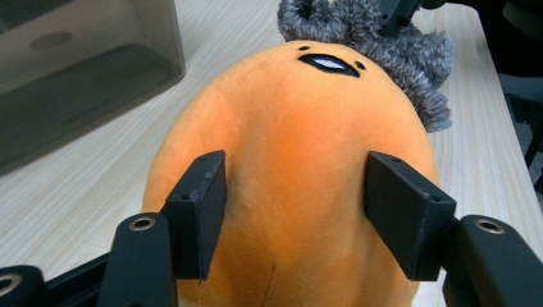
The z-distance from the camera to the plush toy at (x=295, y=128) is 3.6 in.
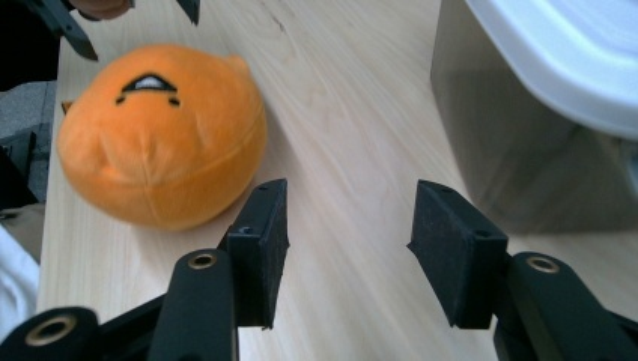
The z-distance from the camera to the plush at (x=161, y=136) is 6.6 in.
